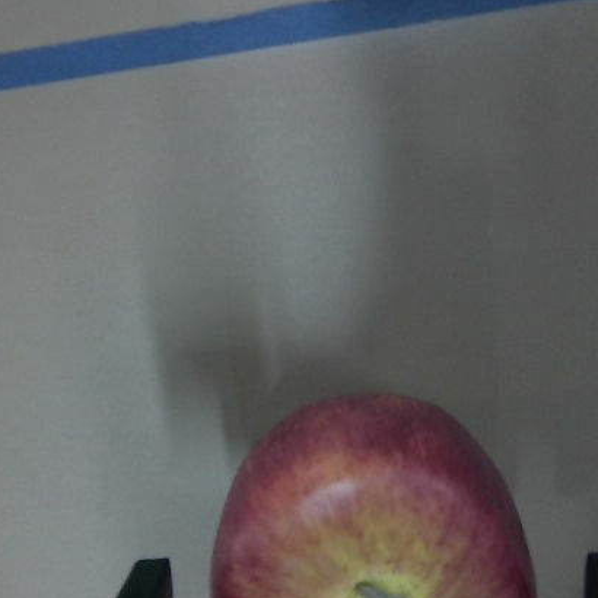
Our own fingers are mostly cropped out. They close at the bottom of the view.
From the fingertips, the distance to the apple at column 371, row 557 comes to 0.032 m.
